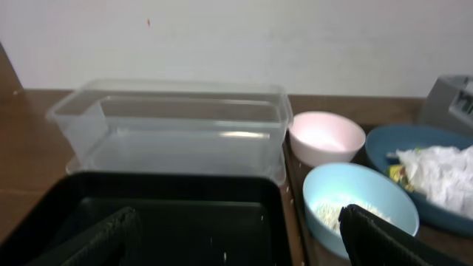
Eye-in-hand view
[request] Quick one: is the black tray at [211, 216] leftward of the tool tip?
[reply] Yep.
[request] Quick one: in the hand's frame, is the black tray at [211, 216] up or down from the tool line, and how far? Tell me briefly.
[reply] Go 15.4cm down.
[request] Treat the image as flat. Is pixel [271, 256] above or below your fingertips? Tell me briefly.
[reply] In the image, pixel [271, 256] is below the fingertips.
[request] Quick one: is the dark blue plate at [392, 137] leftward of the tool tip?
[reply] Nope.
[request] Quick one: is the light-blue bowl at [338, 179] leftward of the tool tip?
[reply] Nope.
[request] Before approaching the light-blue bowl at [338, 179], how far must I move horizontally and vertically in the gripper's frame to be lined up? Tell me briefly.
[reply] Move 13.5cm right and 12.5cm down.
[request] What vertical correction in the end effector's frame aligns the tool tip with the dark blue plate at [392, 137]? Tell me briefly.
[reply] Move 11.6cm down.
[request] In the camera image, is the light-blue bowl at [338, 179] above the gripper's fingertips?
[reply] Yep.
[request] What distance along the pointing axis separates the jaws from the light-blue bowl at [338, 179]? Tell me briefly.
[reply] 19.0cm in the pointing direction.
